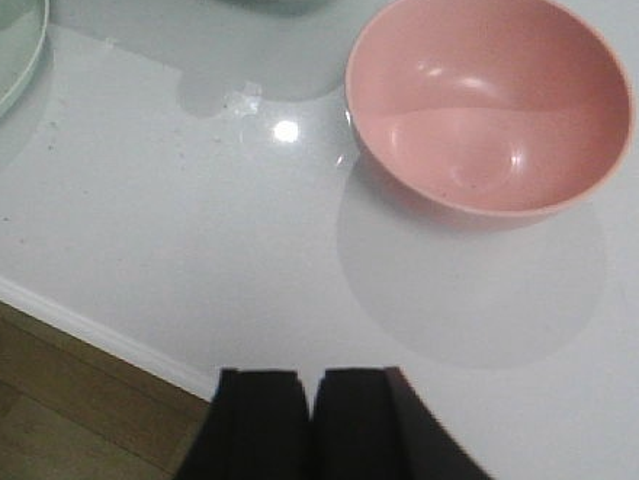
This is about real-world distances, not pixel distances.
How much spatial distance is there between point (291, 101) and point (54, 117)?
5.08 inches

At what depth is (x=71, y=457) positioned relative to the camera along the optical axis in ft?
3.467

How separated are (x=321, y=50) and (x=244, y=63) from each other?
4.6cm

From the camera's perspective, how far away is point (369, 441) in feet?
0.310

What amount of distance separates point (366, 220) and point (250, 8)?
0.155 meters

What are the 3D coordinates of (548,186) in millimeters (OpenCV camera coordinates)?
(115, -27, 365)

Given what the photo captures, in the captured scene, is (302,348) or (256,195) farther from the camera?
(256,195)

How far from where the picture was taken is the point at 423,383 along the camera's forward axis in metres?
0.335

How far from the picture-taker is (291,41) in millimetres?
418

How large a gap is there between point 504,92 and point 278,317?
169 mm

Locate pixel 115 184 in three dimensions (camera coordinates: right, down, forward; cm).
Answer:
(-10.6, -2.9, 36.9)

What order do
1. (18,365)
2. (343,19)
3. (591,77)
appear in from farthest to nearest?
(18,365) > (343,19) > (591,77)

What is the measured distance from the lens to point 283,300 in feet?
1.143

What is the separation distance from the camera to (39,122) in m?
0.381

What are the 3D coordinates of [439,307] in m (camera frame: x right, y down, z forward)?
(0.058, 0.033, 0.352)

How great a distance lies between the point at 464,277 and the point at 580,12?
19.7 cm

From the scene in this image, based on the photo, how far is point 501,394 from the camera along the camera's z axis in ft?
1.098

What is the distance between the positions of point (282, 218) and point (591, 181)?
14.8cm

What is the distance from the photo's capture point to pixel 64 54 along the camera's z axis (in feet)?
1.318

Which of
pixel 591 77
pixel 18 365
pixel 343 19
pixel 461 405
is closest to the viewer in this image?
pixel 461 405

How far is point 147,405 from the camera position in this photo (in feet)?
3.590

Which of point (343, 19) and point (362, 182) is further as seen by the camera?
point (343, 19)

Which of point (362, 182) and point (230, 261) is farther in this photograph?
point (362, 182)
